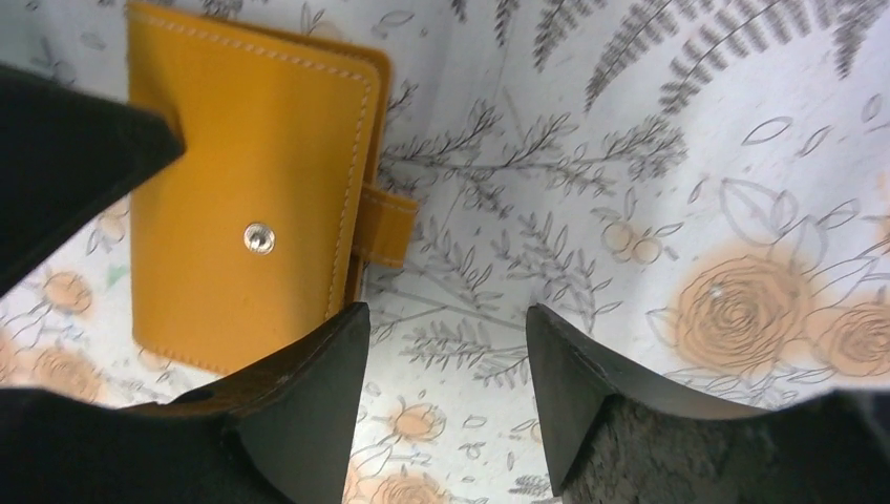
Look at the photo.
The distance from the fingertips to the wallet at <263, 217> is 6.3 centimetres.
